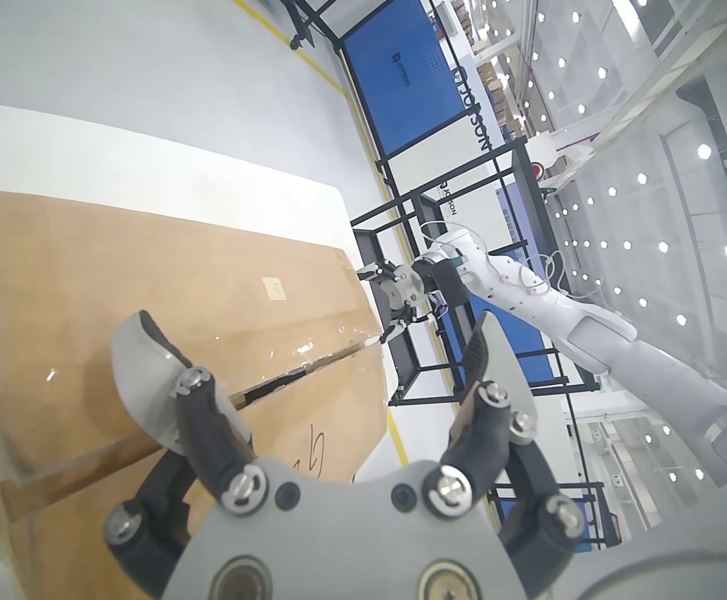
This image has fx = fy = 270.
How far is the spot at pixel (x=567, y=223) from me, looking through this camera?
About 4081 mm.
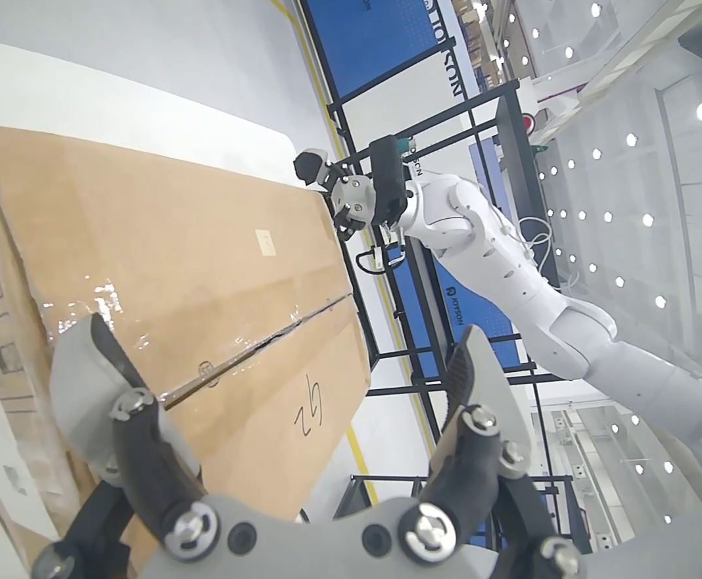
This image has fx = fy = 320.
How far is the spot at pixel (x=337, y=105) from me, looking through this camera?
About 2912 mm.
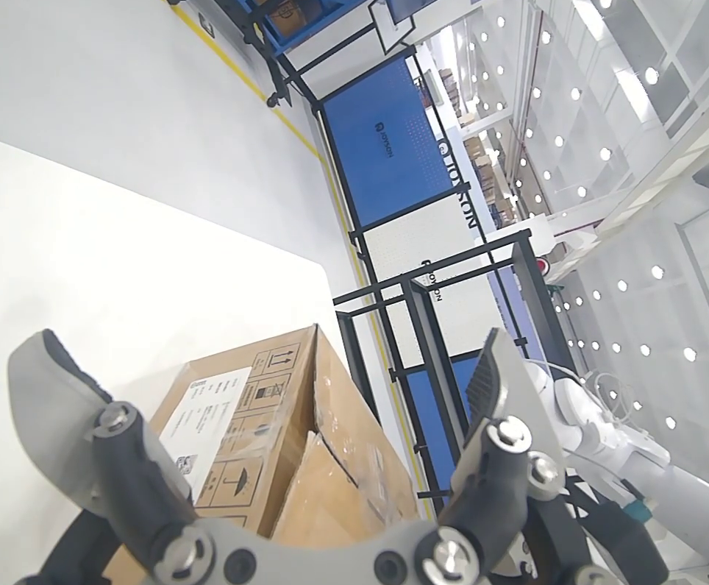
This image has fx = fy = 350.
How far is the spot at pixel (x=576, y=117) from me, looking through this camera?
About 4396 mm.
